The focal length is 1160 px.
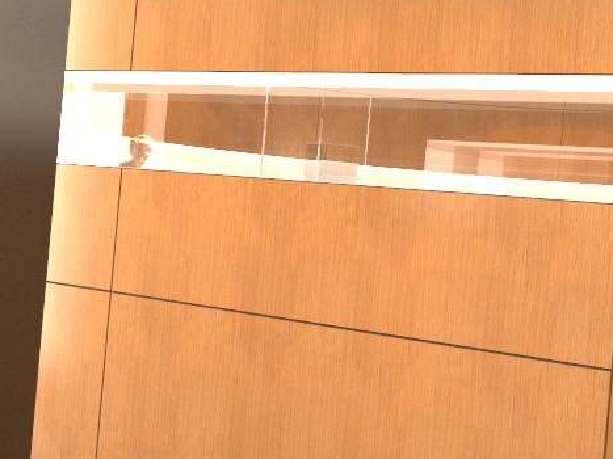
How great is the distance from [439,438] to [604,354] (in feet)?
2.15

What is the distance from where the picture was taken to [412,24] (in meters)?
4.05

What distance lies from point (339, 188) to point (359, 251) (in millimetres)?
243

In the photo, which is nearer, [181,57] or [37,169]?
[37,169]

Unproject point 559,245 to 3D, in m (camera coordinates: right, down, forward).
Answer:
(0.81, 0.05, 3.72)

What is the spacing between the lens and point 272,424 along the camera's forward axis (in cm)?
434

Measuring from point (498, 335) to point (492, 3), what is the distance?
1106 millimetres

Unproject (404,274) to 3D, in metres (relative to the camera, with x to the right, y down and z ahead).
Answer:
(0.34, 0.16, 4.04)

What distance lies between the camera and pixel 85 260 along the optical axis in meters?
4.92

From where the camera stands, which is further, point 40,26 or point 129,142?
point 129,142

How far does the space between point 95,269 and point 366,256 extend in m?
1.34

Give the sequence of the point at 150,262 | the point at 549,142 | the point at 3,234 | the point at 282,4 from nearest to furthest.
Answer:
the point at 3,234, the point at 549,142, the point at 282,4, the point at 150,262

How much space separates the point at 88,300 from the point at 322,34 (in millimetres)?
1543

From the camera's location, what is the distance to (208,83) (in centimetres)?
458

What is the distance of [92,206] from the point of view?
4905mm

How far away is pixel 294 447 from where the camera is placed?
427 cm

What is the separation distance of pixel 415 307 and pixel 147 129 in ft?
4.71

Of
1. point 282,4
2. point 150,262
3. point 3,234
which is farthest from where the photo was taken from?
point 150,262

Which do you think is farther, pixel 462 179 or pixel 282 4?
pixel 282 4

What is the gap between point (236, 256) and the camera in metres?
4.46

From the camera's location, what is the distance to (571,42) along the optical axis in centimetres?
372

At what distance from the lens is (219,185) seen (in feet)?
14.8

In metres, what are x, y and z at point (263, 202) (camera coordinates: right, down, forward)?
(-0.16, -0.10, 4.39)
